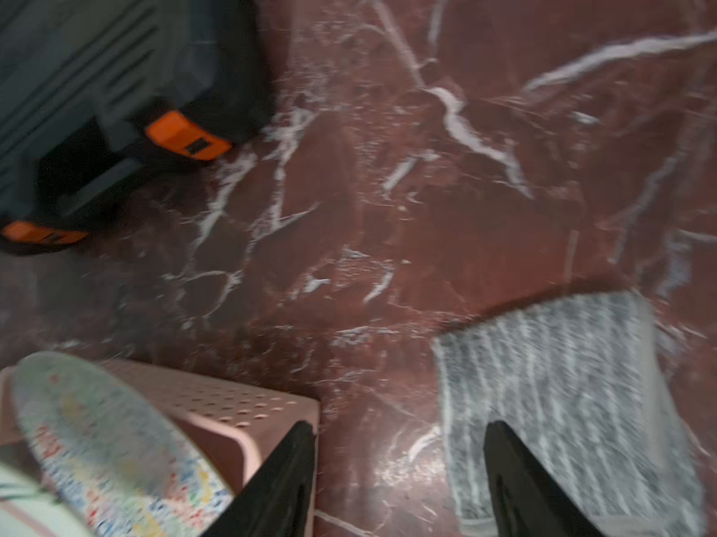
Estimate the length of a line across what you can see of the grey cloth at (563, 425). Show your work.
Physical span: about 13.9 cm
Edges: (444, 442), (675, 411)
Span in pixels = sqrt((675 - 444)^2 + (442 - 411)^2) = 233 px
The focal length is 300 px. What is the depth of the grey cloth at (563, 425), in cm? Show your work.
Depth = focal length * physical span / span in pixels = 300 * 13.9 / 233 = 17.9 cm
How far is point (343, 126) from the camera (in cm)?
26.6
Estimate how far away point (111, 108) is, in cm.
24.8
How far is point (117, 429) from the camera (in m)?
0.225
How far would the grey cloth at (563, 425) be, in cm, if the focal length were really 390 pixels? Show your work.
Depth = focal length * physical span / span in pixels = 390 * 13.9 / 233 = 23.3 cm
